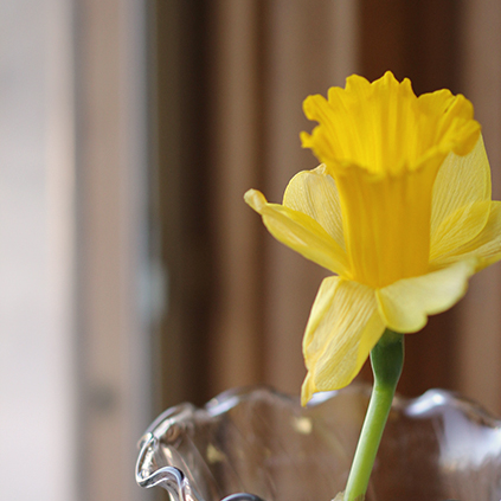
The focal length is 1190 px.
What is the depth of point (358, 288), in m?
0.26
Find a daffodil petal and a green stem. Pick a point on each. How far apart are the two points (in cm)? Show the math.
Daffodil petal: pixel (339, 334), depth ≈ 25.5 cm
Green stem: pixel (365, 457), depth ≈ 26.9 cm
Offset across the image ≈ 2.8 cm
Depth offset = 26.9 − 25.5 = 1.4 cm
Distance = √(offset across the image² + depth offset²) = √(2.8² + 1.4²) = 3.1 cm
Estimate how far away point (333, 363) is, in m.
0.26
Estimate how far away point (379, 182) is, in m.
0.25
